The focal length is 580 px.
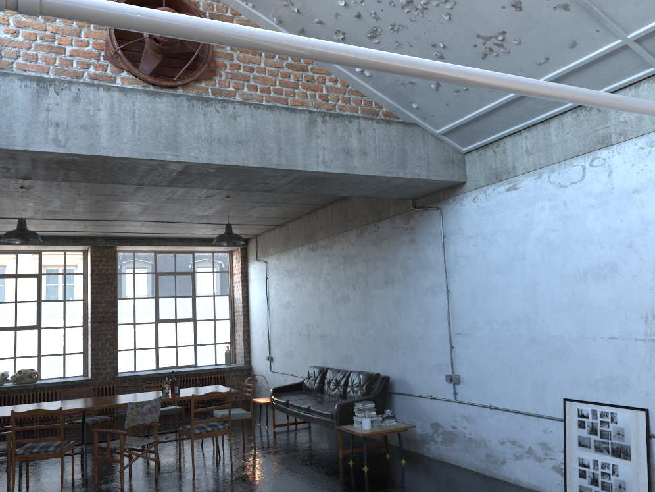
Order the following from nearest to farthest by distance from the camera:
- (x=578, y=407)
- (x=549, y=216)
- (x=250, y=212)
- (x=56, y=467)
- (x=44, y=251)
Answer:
(x=578, y=407)
(x=549, y=216)
(x=56, y=467)
(x=250, y=212)
(x=44, y=251)

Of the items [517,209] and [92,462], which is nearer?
[517,209]

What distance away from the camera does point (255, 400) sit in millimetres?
10536

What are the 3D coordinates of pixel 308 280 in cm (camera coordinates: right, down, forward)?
(-37, 65, 1117)

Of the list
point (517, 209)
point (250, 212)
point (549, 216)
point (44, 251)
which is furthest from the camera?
point (44, 251)

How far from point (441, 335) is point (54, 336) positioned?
944cm

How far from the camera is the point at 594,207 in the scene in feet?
17.8

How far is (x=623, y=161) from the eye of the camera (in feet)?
16.9

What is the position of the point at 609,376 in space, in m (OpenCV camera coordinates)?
(2.55, 1.18, 5.28)

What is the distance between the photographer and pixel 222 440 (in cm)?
847

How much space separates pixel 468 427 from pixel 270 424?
15.3 feet

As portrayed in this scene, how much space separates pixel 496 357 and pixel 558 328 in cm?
97

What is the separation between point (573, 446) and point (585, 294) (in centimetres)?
145

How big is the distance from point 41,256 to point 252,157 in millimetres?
9289

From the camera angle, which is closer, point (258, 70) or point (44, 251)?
point (258, 70)

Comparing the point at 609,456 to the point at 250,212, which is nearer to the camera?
the point at 609,456

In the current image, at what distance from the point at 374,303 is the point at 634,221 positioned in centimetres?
449

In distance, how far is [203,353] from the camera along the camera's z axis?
14.5 metres

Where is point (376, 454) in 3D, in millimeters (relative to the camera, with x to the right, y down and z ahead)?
(666, 2835, 7927)

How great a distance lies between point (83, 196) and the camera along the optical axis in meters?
8.89

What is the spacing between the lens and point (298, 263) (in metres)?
11.6

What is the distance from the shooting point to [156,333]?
14.0 m

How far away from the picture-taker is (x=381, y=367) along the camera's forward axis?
878 centimetres
